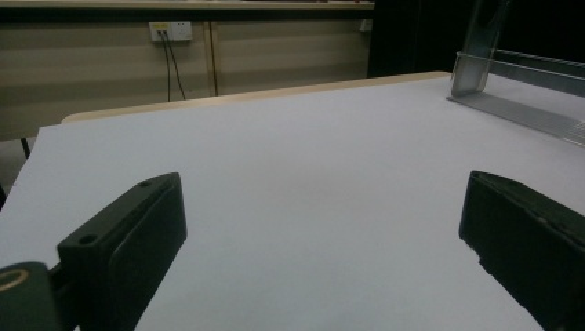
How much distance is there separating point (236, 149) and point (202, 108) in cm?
12.7

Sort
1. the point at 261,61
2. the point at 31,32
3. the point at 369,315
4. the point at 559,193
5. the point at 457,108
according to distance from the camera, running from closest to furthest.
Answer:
1. the point at 369,315
2. the point at 559,193
3. the point at 457,108
4. the point at 31,32
5. the point at 261,61

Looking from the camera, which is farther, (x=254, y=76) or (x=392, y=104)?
(x=254, y=76)

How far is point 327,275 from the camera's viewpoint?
18.6 centimetres

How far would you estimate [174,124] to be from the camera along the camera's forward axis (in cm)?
36.4

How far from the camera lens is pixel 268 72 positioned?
1614mm

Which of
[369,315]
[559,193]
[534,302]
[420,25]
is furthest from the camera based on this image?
[420,25]

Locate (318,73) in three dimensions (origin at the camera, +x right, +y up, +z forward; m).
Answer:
(0.148, 0.546, 1.774)

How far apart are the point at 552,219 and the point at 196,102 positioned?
493 millimetres

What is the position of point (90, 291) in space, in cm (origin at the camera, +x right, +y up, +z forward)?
(-4.0, -2.5, 5.8)

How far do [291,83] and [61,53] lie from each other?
1056 mm

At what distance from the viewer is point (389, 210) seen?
0.242 m

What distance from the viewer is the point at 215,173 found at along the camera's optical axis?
0.281 m

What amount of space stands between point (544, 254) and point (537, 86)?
412mm

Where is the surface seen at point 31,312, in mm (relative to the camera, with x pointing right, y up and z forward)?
(-42, -23, 48)

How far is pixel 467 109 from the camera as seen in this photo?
0.446 metres

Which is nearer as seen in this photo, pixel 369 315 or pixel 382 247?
pixel 369 315

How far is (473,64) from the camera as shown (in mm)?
433

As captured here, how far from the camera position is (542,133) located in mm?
386

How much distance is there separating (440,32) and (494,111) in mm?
1033

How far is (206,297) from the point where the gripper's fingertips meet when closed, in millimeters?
107

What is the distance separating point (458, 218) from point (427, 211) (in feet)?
0.078

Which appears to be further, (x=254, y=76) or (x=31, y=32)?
(x=254, y=76)

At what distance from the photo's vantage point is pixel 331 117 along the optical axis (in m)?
0.401

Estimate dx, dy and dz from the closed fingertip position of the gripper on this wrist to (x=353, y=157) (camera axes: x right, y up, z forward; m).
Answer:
(0.054, 0.016, 0.200)

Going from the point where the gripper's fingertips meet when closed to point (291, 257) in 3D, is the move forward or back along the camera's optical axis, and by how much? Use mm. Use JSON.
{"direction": "forward", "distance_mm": 84}

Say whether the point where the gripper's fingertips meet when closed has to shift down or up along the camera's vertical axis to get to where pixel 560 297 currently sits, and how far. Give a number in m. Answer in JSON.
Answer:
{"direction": "down", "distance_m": 0.021}
